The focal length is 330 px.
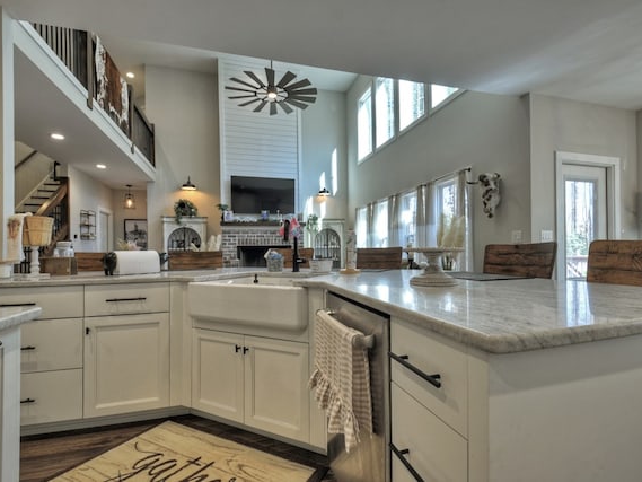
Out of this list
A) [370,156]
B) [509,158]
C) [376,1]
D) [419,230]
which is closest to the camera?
[376,1]

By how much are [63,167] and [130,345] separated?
512 centimetres

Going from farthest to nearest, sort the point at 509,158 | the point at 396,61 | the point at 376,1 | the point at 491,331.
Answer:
the point at 509,158, the point at 396,61, the point at 376,1, the point at 491,331

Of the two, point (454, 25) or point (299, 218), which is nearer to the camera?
point (454, 25)

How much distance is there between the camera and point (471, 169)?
4.03m

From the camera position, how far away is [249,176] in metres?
7.30

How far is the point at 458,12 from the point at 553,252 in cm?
169

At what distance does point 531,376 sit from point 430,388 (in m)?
0.23

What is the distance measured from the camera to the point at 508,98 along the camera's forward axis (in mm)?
3547

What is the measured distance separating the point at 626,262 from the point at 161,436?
2.56 meters

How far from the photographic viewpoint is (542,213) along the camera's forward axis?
130 inches

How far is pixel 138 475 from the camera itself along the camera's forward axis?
1670 millimetres

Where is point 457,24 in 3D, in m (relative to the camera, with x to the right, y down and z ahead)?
(0.96, -1.52, 2.33)

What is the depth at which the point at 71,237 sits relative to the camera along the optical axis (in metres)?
5.67

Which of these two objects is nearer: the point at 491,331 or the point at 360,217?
the point at 491,331

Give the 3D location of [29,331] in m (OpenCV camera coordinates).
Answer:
(-1.67, 0.52, 1.95)

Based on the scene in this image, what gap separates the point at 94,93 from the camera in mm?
3827

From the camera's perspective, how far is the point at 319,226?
7.97m

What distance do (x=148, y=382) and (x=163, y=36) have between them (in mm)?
2446

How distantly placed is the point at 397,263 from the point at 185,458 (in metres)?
1.93

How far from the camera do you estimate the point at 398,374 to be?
901 millimetres

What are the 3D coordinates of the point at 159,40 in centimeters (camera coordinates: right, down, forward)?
(-123, -153, 257)

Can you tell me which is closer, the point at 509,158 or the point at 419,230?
the point at 509,158
